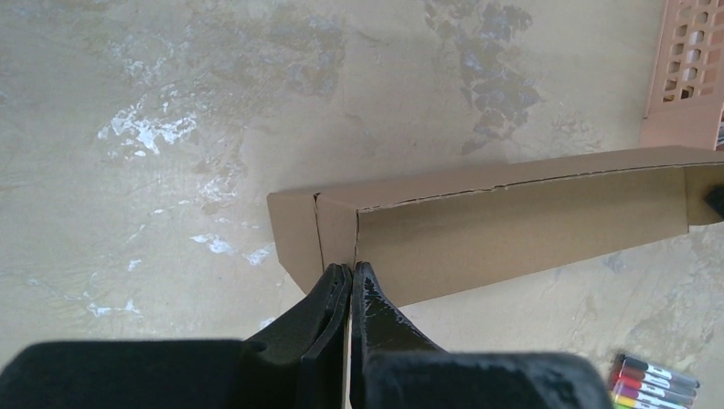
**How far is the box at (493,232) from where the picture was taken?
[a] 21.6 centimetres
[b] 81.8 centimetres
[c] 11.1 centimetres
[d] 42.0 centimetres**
a

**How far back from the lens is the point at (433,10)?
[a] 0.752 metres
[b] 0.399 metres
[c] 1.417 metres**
b

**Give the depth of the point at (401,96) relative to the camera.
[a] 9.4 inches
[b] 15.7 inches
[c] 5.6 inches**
b

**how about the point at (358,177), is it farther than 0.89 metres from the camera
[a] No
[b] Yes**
a

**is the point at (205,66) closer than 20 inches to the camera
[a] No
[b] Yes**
b

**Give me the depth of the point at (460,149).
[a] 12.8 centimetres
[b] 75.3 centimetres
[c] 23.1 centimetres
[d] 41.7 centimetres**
d

